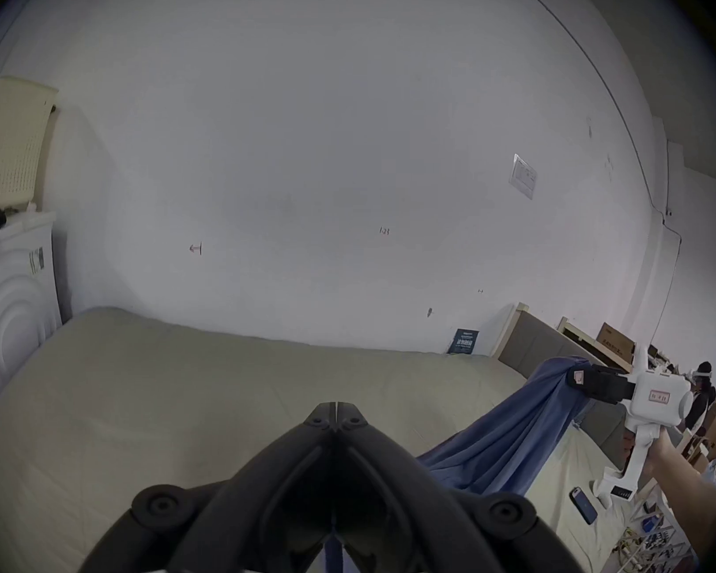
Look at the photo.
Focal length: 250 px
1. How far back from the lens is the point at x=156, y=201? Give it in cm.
approx. 62.4 cm
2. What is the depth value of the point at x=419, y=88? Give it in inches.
approx. 29.7 in
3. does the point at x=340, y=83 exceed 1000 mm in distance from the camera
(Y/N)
N
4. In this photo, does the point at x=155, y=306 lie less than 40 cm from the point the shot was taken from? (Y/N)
N
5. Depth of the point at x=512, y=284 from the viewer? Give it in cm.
approx. 124.3 cm
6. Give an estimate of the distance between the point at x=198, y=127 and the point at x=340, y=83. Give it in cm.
approx. 49.0 cm
